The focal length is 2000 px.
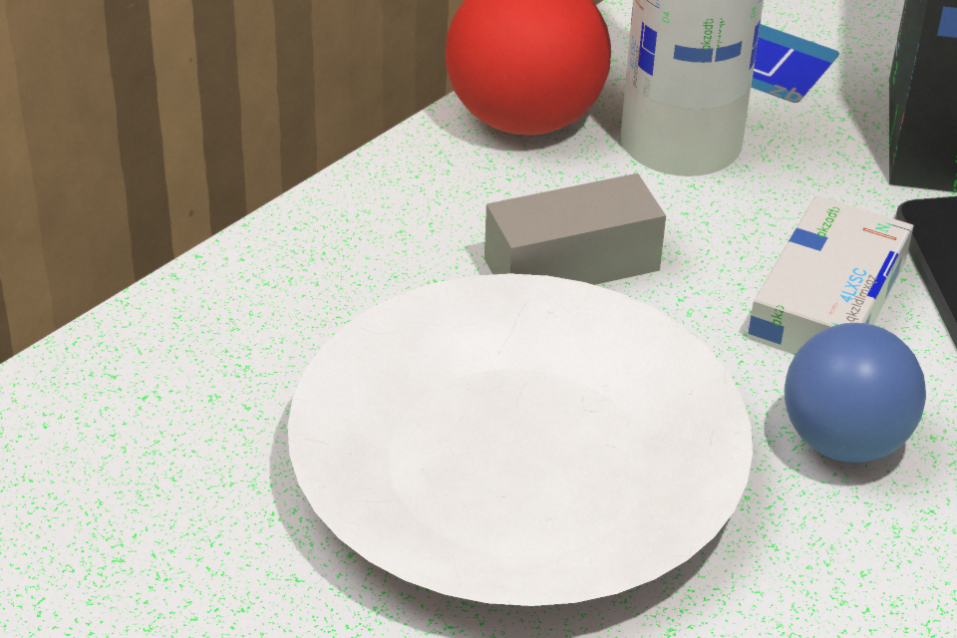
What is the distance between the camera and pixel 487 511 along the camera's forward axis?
794mm

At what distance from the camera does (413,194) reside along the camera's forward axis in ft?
3.109

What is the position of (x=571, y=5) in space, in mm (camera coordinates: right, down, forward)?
(44, -148, 945)

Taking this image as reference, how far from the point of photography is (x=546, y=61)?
0.934 metres

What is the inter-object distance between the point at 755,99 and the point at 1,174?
544 millimetres

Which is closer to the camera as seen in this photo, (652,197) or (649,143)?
(652,197)

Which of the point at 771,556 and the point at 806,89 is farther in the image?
the point at 806,89

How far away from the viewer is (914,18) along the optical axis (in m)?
0.940

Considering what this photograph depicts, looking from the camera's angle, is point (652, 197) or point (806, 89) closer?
point (652, 197)

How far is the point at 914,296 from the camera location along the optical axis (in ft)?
2.964

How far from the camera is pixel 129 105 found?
1372mm

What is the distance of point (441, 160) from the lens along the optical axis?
96.8cm

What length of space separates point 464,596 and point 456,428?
10.7 centimetres

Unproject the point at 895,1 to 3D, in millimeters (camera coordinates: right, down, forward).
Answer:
(225, -172, 1083)

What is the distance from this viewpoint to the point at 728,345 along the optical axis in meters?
0.876

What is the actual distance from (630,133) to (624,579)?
290 millimetres

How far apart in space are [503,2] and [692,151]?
0.373 ft
